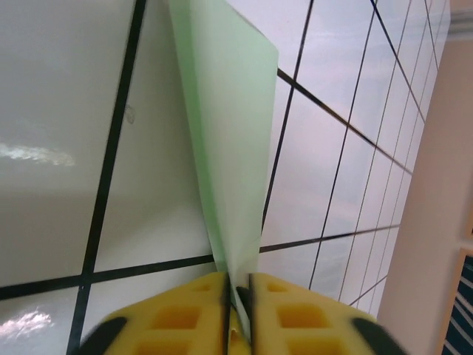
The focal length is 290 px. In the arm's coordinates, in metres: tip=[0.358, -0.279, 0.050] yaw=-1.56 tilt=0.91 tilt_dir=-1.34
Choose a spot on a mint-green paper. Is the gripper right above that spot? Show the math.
Mint-green paper: at (227, 59)
Where the gripper would land: (162, 246)
Offset right in the picture ≈ 0.037 m
Offset up in the picture ≈ 0.073 m
Picture right, in the arm's axes = (cos(yaw), sin(yaw)) = (cos(-1.56), sin(-1.56)) = (0.011, -1.000)
Picture up, in the arm's axes = (-sin(yaw), cos(yaw)) = (1.000, 0.011)
Move = offset right × picture right + offset up × picture up = 0.037 × (0.011, -1.000) + 0.073 × (1.000, 0.011) = (0.073, -0.036) m
Goal = tip + move = (0.358, -0.279) + (0.073, -0.036) = (0.431, -0.315) m
Distance to move = √(0.073² + (-0.036)²) = 0.081 m
Lined up (within 0.02 m)? 0.081 ≥ 0.02, so no
